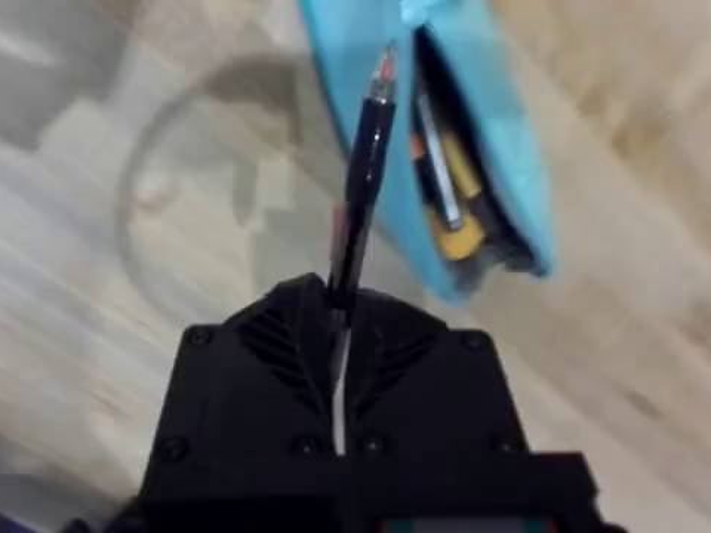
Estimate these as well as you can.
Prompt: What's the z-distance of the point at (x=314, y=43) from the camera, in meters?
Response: 0.282 meters

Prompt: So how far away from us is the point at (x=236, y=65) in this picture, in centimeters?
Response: 29.5 centimeters

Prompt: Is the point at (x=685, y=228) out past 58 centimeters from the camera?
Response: nope

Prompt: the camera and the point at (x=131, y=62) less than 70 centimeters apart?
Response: yep

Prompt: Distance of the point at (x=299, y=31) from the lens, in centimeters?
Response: 29.4 centimeters

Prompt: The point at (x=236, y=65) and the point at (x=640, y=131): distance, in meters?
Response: 0.251 meters

